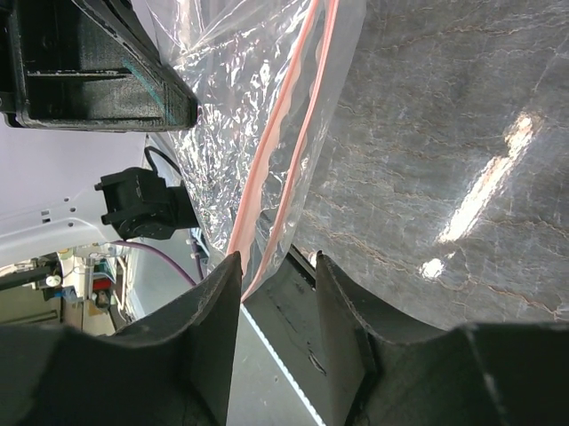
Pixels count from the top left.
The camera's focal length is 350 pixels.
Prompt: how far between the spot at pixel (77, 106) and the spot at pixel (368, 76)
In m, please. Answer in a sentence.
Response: The spot at pixel (77, 106) and the spot at pixel (368, 76) sit about 0.230 m from each other.

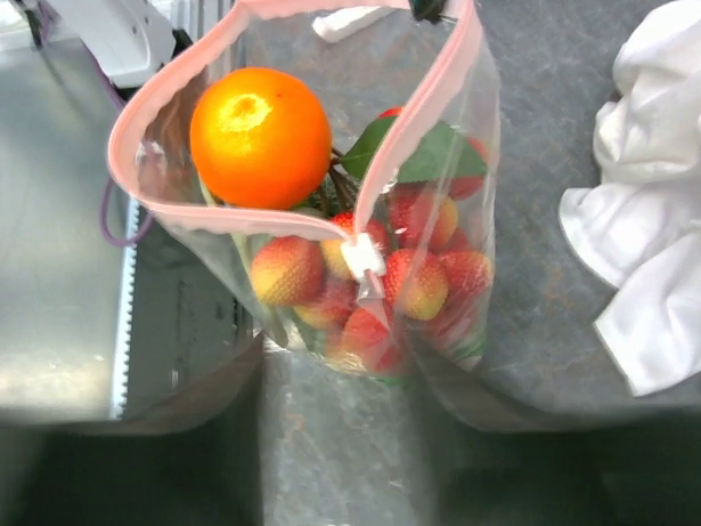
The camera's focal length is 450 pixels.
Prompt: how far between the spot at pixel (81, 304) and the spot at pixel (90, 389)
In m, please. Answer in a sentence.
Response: The spot at pixel (81, 304) and the spot at pixel (90, 389) sit about 0.098 m from each other.

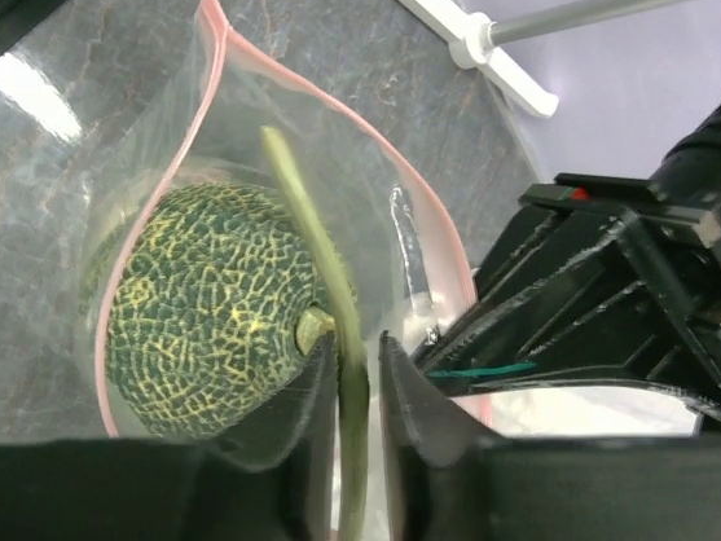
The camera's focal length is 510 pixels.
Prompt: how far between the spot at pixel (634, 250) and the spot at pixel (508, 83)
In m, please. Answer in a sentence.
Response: The spot at pixel (634, 250) and the spot at pixel (508, 83) sit about 0.554 m from each other.

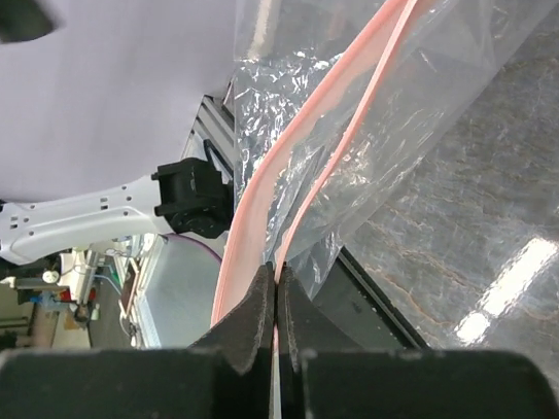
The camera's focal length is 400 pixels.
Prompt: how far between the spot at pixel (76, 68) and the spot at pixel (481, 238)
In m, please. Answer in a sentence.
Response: The spot at pixel (76, 68) and the spot at pixel (481, 238) sit about 0.633 m from each other.

